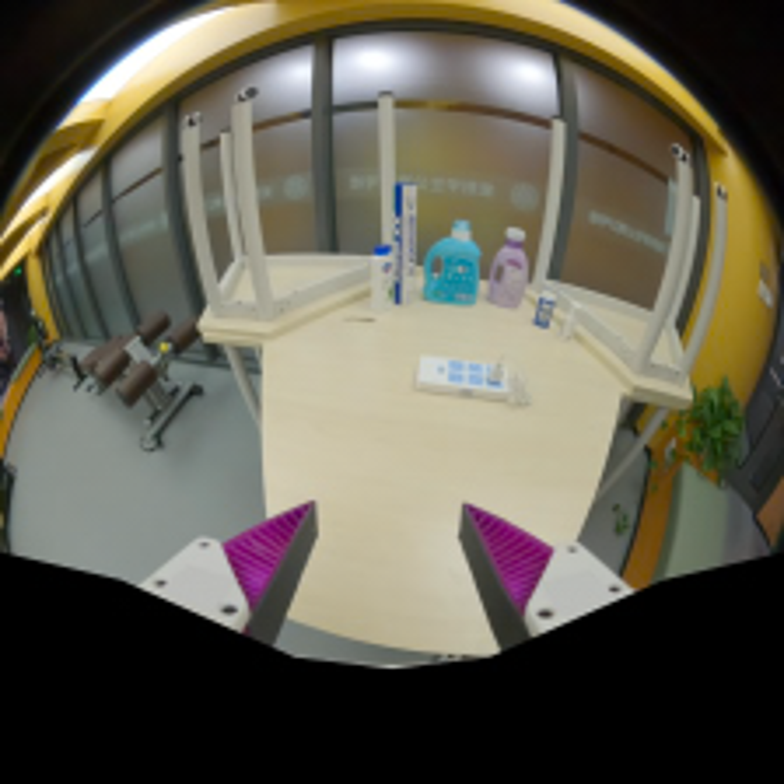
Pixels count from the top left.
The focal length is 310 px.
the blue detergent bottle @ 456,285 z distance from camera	92 cm
